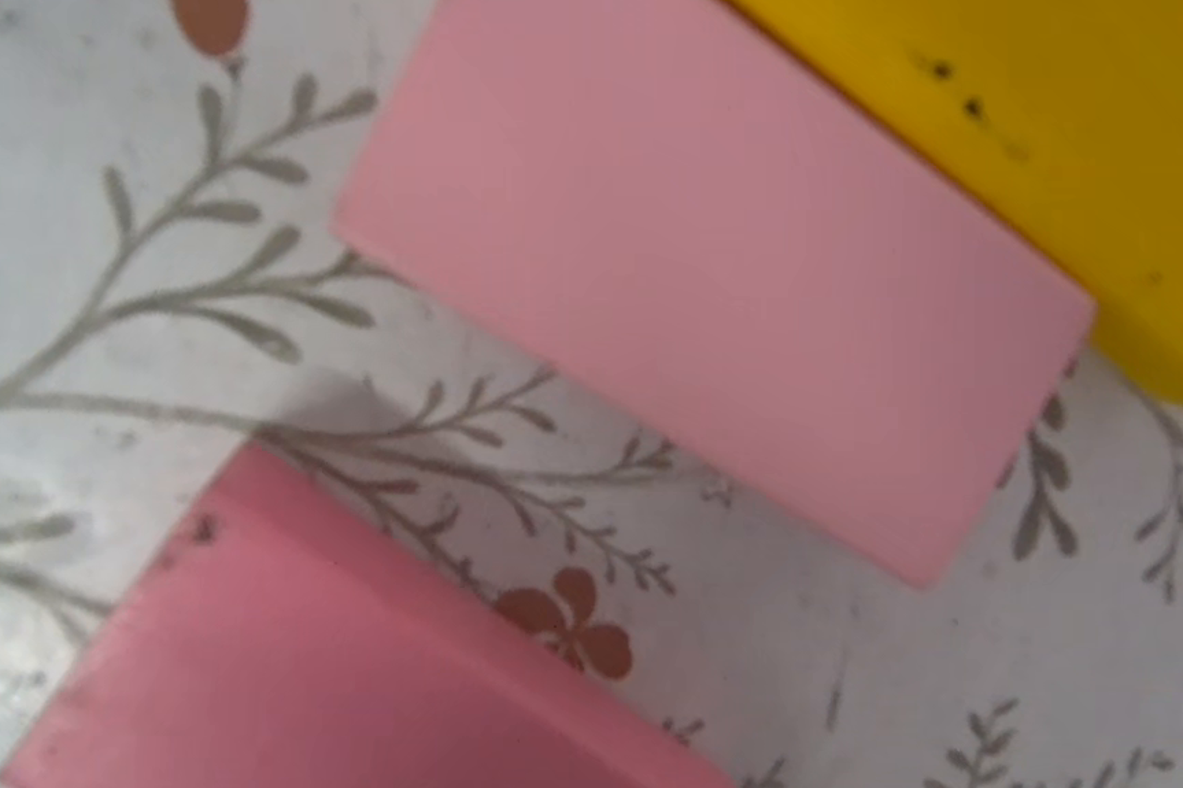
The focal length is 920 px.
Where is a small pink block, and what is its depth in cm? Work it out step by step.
Pixel: (624, 184)
Edges: (617, 402), (813, 76)
Size in the image = sqrt((813 - 617)^2 + (402 - 76)^2) = 380 px
Real size: about 2.9 cm
Distance = focal length * real size / size in the image = 920 * 2.9 / 380 = 7.0 cm
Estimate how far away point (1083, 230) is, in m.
0.080
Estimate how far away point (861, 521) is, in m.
0.082
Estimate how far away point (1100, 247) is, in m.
0.081
